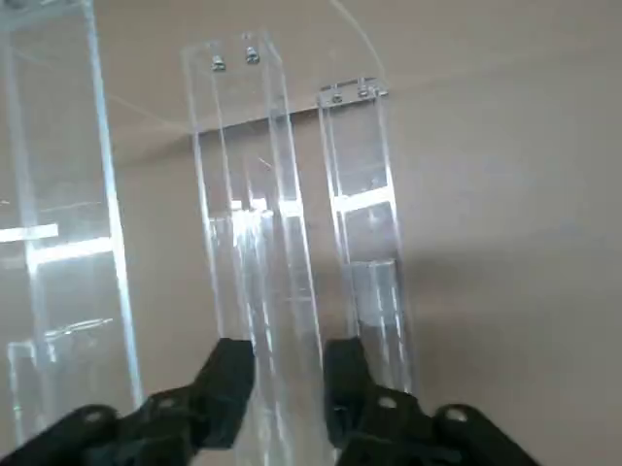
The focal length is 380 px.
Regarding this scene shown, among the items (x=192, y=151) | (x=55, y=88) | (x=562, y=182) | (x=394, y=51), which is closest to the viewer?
(x=562, y=182)

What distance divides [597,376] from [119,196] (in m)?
0.387

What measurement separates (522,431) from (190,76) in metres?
0.367

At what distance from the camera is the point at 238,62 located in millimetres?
300

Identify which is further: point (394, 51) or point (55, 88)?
point (55, 88)

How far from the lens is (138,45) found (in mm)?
319

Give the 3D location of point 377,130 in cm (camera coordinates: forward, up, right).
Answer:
(27.7, 7.9, 4.7)

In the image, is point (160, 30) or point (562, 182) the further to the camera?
point (160, 30)

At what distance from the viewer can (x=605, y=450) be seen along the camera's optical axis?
0.813 feet

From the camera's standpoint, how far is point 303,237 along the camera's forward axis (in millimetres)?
288

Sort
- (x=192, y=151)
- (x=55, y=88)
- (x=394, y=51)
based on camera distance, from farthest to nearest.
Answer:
1. (x=55, y=88)
2. (x=192, y=151)
3. (x=394, y=51)

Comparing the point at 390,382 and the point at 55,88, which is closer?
the point at 390,382

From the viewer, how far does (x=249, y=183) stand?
294 mm

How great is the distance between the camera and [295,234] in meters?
0.289

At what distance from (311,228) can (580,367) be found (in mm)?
208

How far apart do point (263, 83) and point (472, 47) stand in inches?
6.12

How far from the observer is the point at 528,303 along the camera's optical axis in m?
0.257

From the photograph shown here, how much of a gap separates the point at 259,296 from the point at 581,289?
227 millimetres

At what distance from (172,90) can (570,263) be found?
329mm

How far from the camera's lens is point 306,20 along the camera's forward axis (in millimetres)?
288

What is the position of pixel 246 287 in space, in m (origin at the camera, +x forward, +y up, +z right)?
(0.293, -0.040, -0.053)

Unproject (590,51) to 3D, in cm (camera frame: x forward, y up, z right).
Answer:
(24.9, 12.4, 18.4)

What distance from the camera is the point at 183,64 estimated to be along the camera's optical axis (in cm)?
31.0
